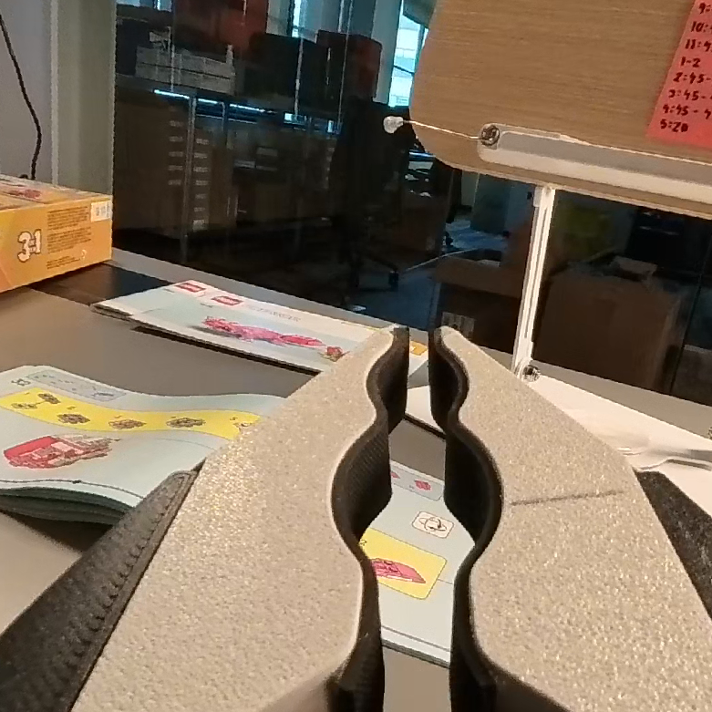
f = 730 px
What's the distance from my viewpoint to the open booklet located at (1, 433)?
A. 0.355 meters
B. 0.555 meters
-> A. 0.355 meters
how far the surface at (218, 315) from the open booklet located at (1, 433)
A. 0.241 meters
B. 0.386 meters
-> A. 0.241 meters
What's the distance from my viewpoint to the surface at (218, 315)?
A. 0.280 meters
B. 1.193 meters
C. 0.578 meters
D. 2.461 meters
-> C. 0.578 meters
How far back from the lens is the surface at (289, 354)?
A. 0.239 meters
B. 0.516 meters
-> B. 0.516 meters
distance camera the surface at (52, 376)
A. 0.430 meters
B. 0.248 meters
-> A. 0.430 meters
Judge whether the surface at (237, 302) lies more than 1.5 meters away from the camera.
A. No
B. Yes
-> A. No
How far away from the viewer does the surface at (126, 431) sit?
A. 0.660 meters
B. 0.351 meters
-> B. 0.351 meters
